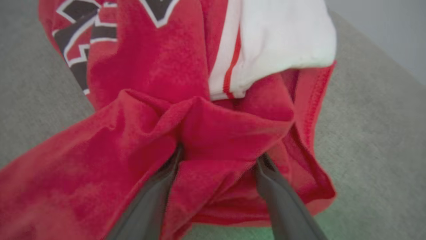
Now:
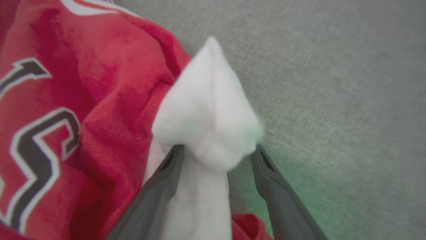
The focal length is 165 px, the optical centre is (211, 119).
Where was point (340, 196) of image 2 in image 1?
out of view
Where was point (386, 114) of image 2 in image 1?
out of view
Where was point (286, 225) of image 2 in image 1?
on the gripper
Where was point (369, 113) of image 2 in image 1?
out of view
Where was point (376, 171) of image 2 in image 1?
out of view
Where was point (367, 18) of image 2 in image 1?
out of view
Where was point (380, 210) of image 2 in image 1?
out of view
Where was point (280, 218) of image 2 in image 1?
on the gripper
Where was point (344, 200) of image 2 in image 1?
out of view
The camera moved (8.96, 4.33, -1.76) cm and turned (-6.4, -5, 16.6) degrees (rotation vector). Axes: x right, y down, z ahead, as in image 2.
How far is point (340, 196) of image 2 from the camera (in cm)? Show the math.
Same point in image 1: out of view, so can't triangulate
Estimated depth ≈ 10.7 cm
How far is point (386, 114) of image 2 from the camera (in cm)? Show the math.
Same point in image 1: out of view, so can't triangulate
Estimated depth ≈ 12.2 cm
